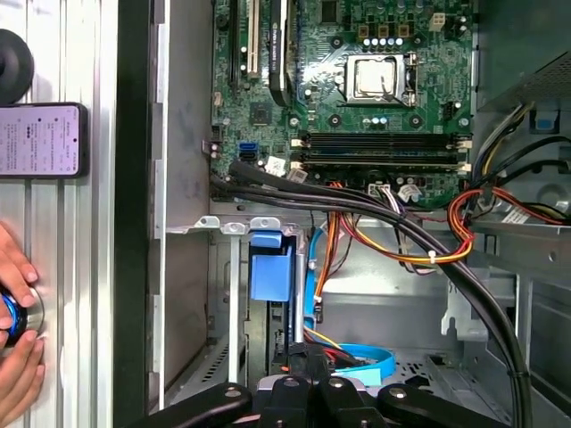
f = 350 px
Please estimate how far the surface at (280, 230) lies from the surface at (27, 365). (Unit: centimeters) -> ~35.5 centimeters
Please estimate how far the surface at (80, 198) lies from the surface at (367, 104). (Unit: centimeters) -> ~31.7 centimeters
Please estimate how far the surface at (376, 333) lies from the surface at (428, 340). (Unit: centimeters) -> ~5.2 centimeters
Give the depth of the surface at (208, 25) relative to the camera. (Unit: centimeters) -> ~34.1 centimeters
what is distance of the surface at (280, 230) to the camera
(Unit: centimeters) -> ~20.4 centimeters
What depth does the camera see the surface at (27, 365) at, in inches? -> ~14.7 inches
